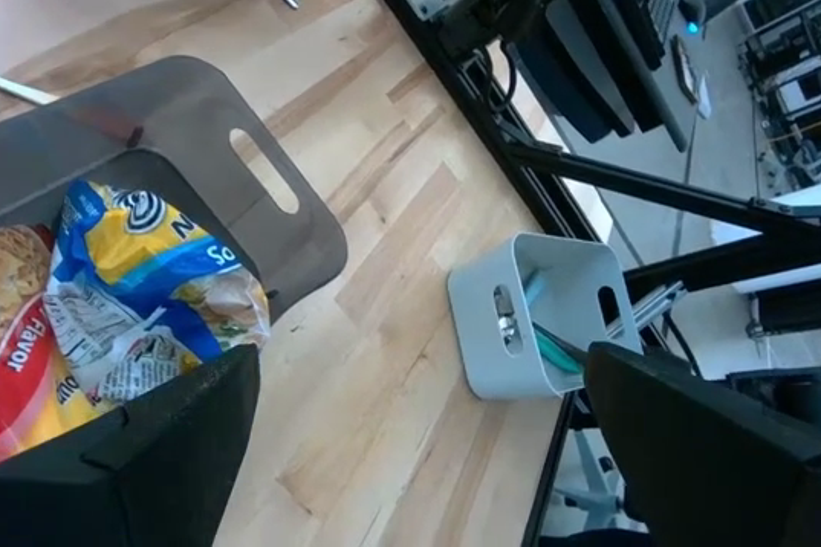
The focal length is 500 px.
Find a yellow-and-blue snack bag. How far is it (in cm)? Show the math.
Location: (155, 297)
Edges: (48, 311), (222, 242)
Size in pixels = √((222 − 48)² + (311 − 242)²) = 187 px
Actual size ≈ 6.8 cm
Depth = focal length × actual size / size in pixels = 500 × 6.8 / 187 = 18.2 cm
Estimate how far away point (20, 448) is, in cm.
14.6
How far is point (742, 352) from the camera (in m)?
3.81
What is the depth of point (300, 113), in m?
0.40
